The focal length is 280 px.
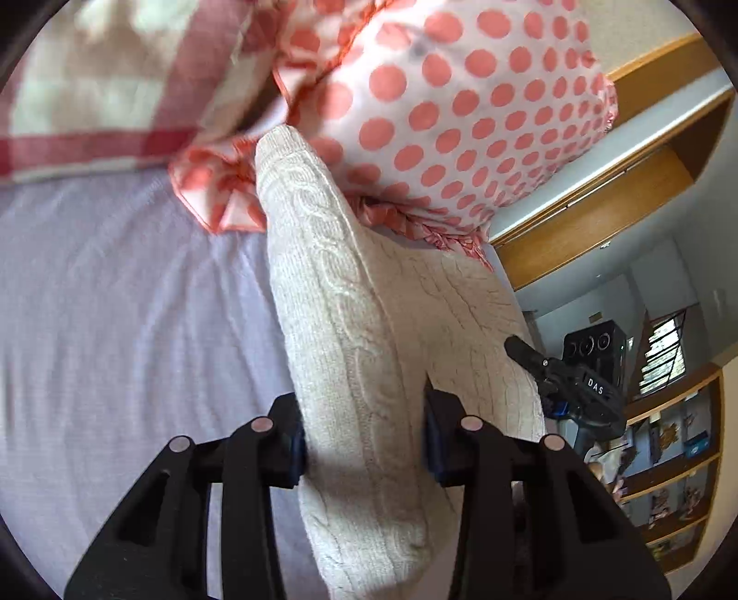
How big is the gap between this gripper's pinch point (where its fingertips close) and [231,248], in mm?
117

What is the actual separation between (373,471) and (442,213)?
0.289 metres

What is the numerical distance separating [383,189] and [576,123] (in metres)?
0.254

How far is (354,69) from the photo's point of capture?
0.437 ft

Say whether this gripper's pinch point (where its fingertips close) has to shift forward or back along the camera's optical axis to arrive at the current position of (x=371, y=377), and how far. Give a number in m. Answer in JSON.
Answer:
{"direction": "back", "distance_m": 0.044}

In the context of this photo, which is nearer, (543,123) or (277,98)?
(277,98)

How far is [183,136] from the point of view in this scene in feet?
0.380

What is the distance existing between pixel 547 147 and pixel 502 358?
25.1 cm

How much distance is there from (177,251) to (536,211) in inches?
30.40

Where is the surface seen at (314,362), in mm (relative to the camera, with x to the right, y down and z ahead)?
(-18, 20, 90)

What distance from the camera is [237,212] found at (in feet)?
0.546

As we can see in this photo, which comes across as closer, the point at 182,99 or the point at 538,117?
the point at 182,99

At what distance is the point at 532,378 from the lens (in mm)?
194

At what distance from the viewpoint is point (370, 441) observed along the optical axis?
0.079 m

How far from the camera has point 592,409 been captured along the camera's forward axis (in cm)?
15.3

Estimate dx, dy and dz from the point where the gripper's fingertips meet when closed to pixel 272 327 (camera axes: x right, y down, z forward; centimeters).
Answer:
(-6.0, -1.9, 3.7)

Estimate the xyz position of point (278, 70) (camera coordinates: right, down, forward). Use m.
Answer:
(-0.053, -0.136, 0.119)

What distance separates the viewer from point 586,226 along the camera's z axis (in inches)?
48.61

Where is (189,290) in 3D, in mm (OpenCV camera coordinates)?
(-101, -7, 137)

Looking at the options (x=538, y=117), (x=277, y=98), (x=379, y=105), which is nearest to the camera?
(x=277, y=98)

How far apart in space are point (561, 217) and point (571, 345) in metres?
1.530

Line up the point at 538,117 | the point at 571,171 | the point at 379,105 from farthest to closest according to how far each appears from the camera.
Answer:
the point at 571,171 → the point at 538,117 → the point at 379,105

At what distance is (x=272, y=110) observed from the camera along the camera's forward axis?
5.46 inches

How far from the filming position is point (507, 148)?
23.5cm

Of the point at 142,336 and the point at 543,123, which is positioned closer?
the point at 142,336

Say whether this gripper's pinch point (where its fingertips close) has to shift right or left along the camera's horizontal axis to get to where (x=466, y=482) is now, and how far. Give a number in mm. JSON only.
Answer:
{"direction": "right", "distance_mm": 27}

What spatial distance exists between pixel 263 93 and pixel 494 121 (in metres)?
0.190
